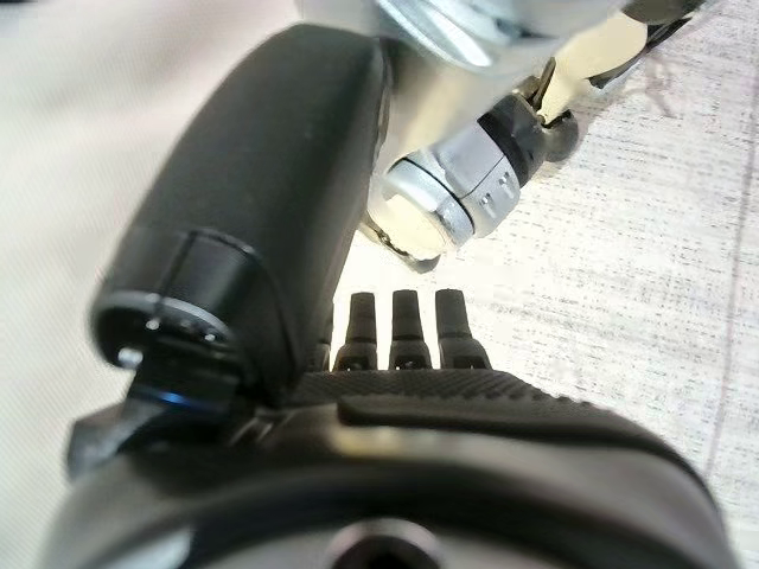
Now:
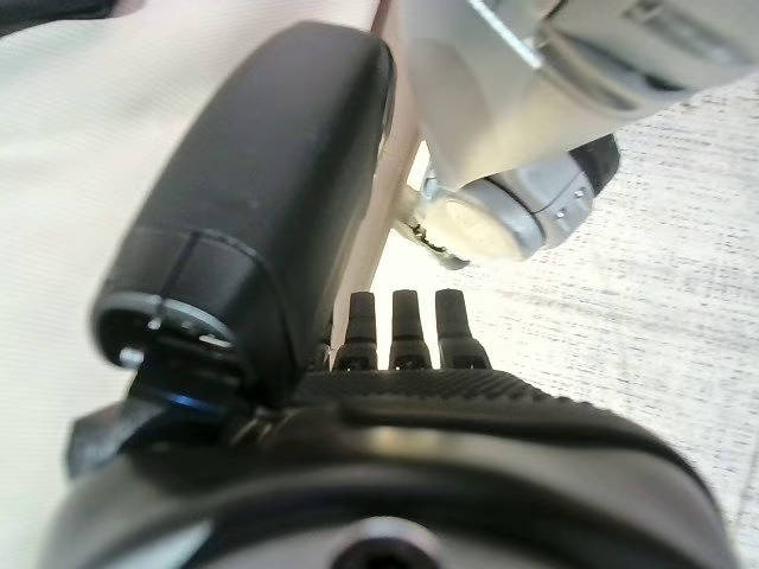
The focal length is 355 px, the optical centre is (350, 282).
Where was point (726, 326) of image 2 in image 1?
[679, 336]
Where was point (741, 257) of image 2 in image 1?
[695, 269]
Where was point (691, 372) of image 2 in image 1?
[646, 381]
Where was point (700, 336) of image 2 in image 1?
[654, 345]
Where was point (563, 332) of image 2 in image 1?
[524, 339]
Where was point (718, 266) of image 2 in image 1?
[672, 277]
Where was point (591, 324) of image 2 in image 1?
[550, 331]
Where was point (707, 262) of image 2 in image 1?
[662, 273]
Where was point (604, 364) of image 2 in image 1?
[562, 372]
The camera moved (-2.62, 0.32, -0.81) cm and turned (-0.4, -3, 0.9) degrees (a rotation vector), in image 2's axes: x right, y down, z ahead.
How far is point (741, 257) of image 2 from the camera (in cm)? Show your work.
Match in image 1: (695, 269)
Lens distortion: small
Corrected for the turn = (695, 269) rotated by (0.4, 3, -0.9) degrees = (733, 260)
Disparity in x = 733 - 741 = -8 px, too small to triangulate
Depth ~ 46.2 cm
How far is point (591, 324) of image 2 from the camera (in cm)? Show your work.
Match in image 1: (550, 331)
Lens distortion: small
Corrected for the turn = (550, 331) rotated by (0.4, 3, -0.9) degrees = (576, 327)
Disparity in x = 576 - 591 = -15 px
Pixels from centre = 576 - 350 = 226 px
Depth = (focal length * move right - pixels from centre * move ahead) / disparity = (355 * (-2.62) - 226 * (-0.81)) / (-15) = (-930.1 - (-183.06)) / (-15) = -747.04 / (-15) = 49.8 cm
